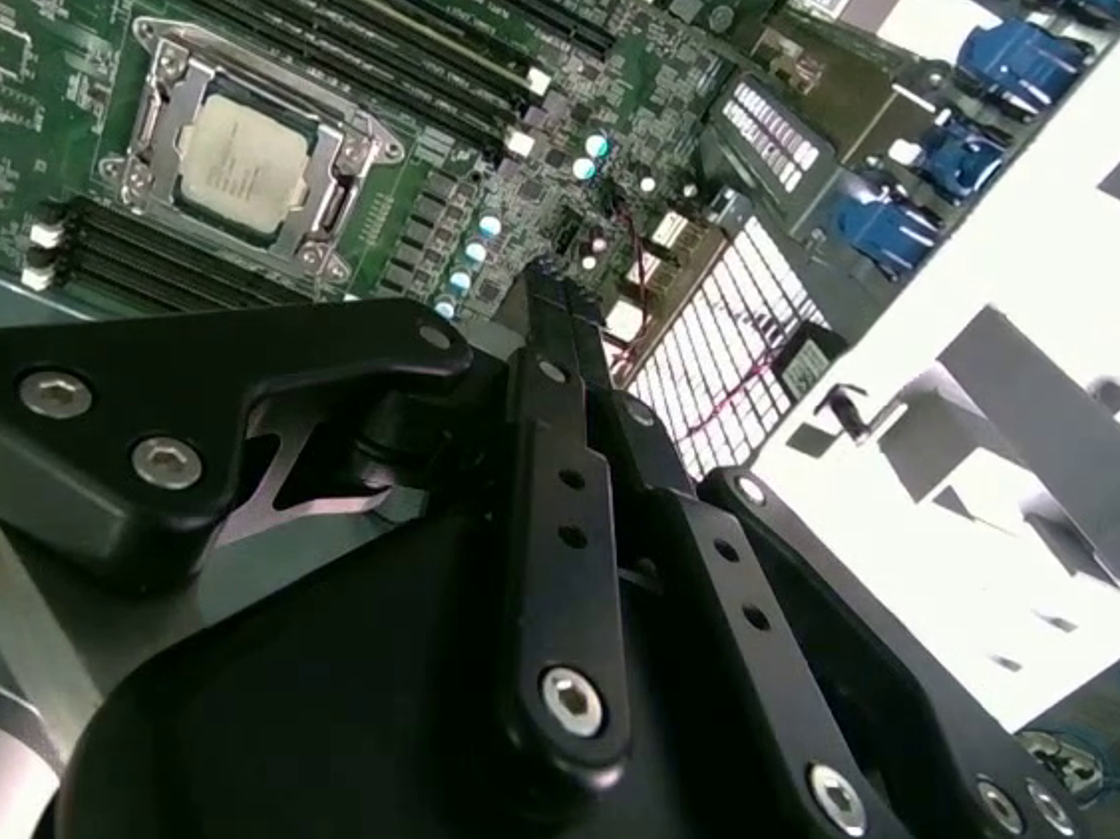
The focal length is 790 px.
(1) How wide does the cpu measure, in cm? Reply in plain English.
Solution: Width-wise, the cpu comes in at 5 centimetres.
